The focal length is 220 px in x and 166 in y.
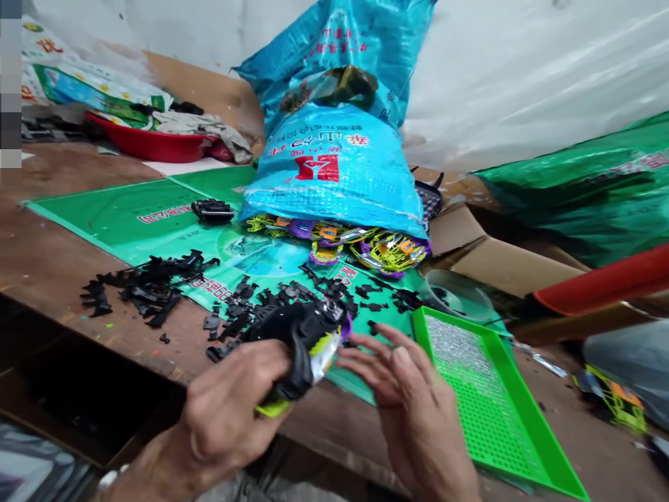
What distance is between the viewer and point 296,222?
1.530 feet

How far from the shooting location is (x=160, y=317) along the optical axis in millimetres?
253

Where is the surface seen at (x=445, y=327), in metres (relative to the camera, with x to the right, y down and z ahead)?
(0.201, 0.192, 0.465)

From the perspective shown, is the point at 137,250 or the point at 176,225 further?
the point at 176,225

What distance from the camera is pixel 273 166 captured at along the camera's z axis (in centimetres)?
53.9

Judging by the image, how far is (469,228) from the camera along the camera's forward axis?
575 mm

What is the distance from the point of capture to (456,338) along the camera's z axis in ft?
1.48

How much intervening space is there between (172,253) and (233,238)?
13.0cm

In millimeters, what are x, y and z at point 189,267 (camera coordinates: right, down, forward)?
(-236, 37, 314)

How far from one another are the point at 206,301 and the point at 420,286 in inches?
18.54

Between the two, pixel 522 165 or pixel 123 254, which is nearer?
pixel 123 254

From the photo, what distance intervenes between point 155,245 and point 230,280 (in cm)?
17.3

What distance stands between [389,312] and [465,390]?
6.60 inches

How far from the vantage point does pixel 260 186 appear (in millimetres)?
475

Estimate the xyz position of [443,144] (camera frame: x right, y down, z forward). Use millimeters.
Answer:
(287, -388, 677)

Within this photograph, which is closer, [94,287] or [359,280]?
[94,287]

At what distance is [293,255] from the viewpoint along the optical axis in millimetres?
480

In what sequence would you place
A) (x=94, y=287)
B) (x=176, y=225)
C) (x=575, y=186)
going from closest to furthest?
(x=94, y=287)
(x=176, y=225)
(x=575, y=186)

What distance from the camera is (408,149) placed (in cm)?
71.8

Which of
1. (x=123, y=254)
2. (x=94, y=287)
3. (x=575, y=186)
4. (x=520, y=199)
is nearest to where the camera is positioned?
(x=94, y=287)

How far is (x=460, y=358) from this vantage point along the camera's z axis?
1.361 ft

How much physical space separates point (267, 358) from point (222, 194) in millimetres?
618

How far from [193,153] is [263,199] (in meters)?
0.50
